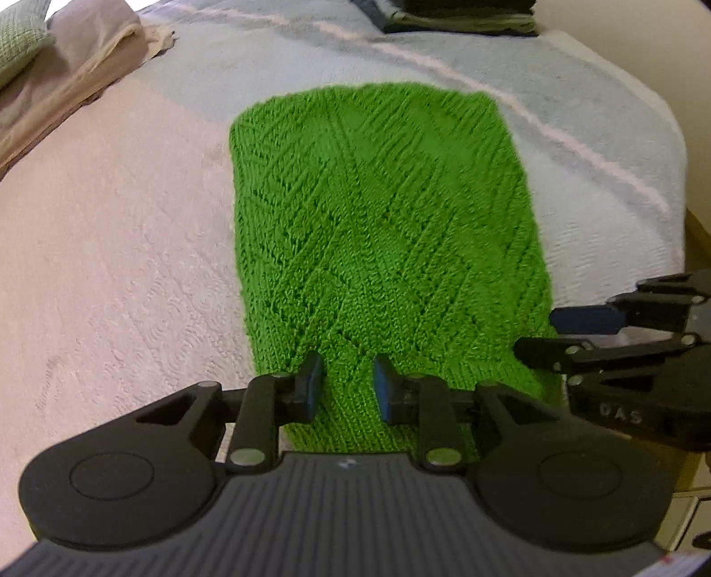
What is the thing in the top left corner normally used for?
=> It's a pillow, used for resting your head or leaning on.
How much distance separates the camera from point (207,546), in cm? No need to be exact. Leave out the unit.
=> 4
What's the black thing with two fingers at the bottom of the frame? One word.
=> Gripper
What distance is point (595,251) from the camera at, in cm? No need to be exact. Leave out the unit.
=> 20
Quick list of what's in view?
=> Green knit item, bedding, pillow, folded dark fabric, robot grippers
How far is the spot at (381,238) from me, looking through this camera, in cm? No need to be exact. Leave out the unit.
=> 18
